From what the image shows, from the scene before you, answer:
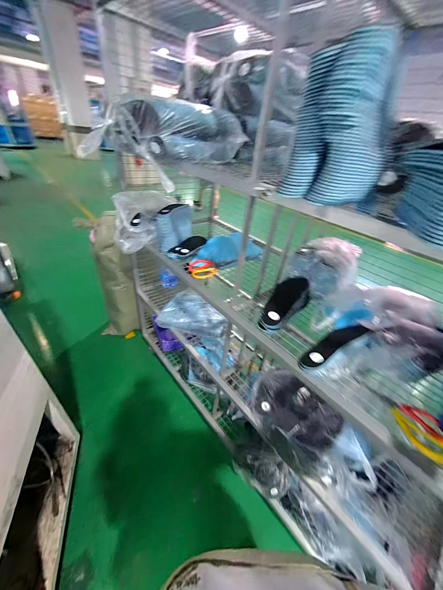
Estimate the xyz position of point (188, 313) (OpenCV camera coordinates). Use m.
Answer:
(-0.162, 0.094, 1.116)

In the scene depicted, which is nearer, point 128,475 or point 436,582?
point 436,582

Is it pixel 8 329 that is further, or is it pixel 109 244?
pixel 109 244

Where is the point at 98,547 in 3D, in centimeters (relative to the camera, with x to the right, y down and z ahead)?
(-48.6, 99.9, 88.6)

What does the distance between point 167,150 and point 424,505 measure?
1.22 m

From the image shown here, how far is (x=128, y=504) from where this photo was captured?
1.01 meters

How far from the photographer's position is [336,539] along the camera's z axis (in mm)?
760

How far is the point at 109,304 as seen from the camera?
1541 mm

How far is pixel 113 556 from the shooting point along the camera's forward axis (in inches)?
34.84

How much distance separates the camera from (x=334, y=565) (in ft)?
2.49

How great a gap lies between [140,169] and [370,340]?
42.28 inches

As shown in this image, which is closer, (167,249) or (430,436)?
(430,436)

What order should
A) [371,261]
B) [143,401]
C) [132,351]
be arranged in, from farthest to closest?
[132,351] → [143,401] → [371,261]

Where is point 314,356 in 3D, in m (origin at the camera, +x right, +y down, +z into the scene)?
(0.233, 0.155, 0.564)

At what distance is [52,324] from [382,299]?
2.12 meters

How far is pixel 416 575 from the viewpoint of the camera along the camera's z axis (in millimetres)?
535

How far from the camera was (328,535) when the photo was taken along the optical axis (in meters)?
0.77

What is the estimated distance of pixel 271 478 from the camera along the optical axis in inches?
33.23

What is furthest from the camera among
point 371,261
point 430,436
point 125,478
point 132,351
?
point 132,351

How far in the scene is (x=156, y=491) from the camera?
43.94 inches

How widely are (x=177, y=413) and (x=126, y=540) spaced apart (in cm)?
55.4

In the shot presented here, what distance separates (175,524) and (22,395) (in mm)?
977

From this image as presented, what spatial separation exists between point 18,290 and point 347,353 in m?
2.44
